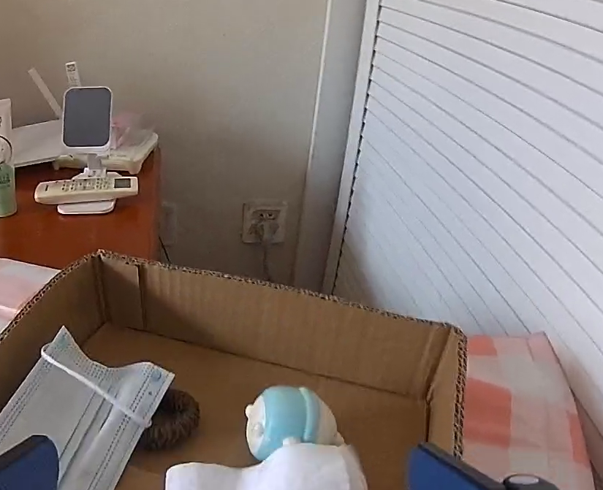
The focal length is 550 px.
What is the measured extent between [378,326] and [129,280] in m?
0.169

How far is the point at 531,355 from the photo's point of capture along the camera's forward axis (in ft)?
1.399

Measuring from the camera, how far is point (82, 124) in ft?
2.138

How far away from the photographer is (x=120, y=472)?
0.853ft

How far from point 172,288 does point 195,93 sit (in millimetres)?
621

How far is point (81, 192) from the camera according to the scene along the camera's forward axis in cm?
65.5

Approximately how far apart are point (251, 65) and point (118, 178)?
336mm

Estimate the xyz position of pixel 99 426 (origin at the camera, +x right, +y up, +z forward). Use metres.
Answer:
(-0.111, -0.099, 0.274)

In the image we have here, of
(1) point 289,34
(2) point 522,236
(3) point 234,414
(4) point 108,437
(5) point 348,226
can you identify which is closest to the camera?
(4) point 108,437

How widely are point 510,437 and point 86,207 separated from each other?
558mm

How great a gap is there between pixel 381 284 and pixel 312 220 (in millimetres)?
260

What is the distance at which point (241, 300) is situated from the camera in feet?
1.149

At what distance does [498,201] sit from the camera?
536 millimetres

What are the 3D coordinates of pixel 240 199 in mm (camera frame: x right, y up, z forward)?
(-113, 86, 1026)

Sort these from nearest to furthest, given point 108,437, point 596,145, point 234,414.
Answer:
point 108,437, point 234,414, point 596,145

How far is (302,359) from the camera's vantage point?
36.0 cm

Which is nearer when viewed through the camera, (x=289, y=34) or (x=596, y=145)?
(x=596, y=145)

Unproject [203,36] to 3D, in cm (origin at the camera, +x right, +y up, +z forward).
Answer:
(-15.3, 35.1, 85.1)

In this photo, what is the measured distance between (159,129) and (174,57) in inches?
5.21

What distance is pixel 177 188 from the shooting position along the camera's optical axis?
3.231ft

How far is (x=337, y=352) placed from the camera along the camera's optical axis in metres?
0.351

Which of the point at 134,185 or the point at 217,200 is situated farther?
the point at 217,200
